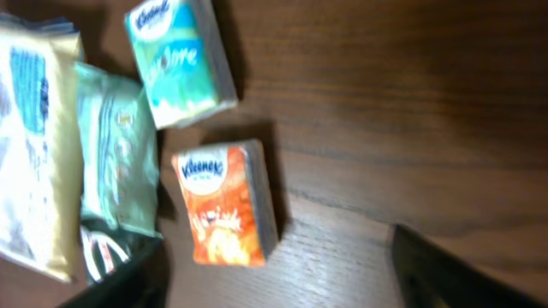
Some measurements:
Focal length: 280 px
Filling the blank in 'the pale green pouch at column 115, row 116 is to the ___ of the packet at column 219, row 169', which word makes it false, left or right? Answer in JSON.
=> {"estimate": "right"}
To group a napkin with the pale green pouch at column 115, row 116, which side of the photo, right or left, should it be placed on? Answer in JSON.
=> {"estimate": "left"}
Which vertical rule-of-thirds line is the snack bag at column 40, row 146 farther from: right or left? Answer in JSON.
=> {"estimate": "right"}
